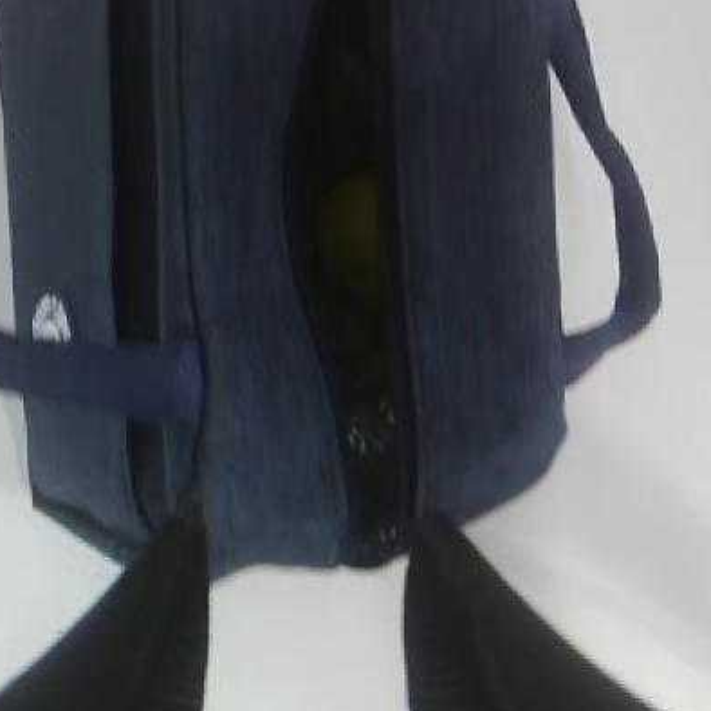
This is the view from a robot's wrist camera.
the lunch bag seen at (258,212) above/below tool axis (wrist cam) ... Up 0.028 m.
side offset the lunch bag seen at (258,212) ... Left 0.012 m.
